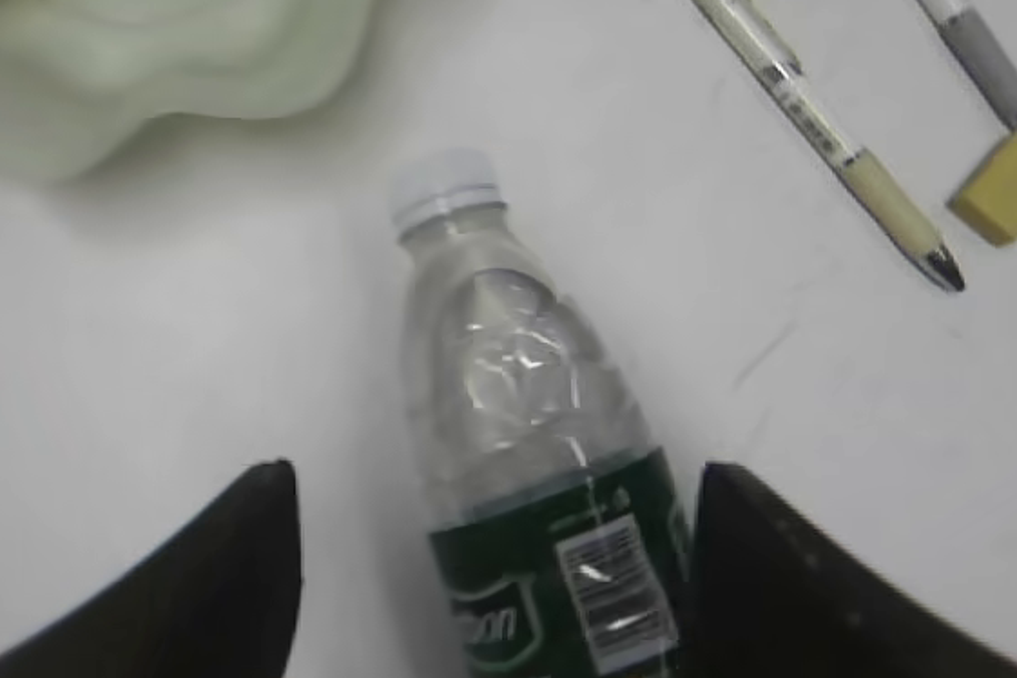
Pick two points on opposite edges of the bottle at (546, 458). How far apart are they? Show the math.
Physical size ≈ 6.1 cm
Edges: (421, 482), (650, 440)
Size in the image = √((650 − 421)² + (482 − 440)²) = 233 px
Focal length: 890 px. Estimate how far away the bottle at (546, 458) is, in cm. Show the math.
Distance from the camera = focal length × physical size ÷ size in the image = 890 × 6.1 ÷ 233 = 23.3 cm
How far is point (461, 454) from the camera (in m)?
0.230
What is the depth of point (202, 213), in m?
0.276
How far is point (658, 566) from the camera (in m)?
0.211
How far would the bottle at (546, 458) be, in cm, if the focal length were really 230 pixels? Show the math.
Distance from the camera = focal length × physical size ÷ size in the image = 230 × 6.1 ÷ 233 = 6.0 cm
